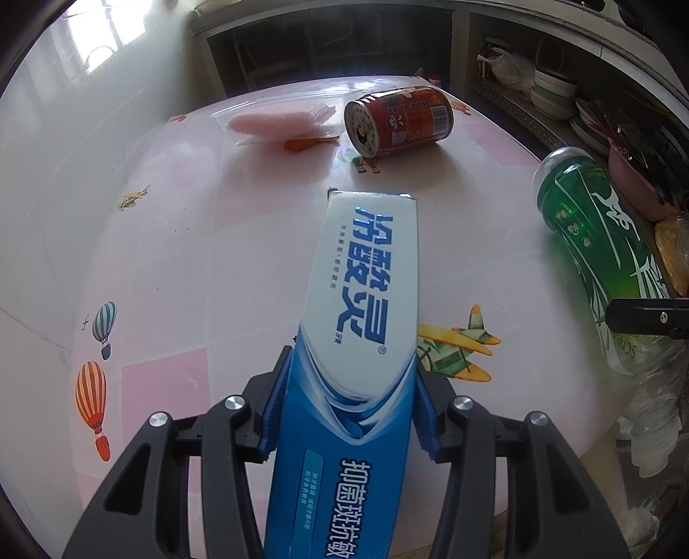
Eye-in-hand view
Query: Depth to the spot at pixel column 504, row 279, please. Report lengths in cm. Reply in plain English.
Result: The estimated depth of the spot at pixel column 504, row 279 from the camera is 15.8 centimeters.
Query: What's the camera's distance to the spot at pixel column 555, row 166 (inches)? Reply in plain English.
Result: The camera sees the spot at pixel column 555, row 166 at a depth of 4.9 inches.
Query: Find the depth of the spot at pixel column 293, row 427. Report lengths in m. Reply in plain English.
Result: The range from the camera to the spot at pixel column 293, row 427 is 0.068 meters.
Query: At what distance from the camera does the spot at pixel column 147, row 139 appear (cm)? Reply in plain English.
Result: Along the camera's viewing axis, the spot at pixel column 147, row 139 is 40.1 centimeters out.
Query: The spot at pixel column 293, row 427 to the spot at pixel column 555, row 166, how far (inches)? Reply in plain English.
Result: The Euclidean distance from the spot at pixel column 293, row 427 to the spot at pixel column 555, row 166 measures 8.3 inches.
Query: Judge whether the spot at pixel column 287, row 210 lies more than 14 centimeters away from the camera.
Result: Yes
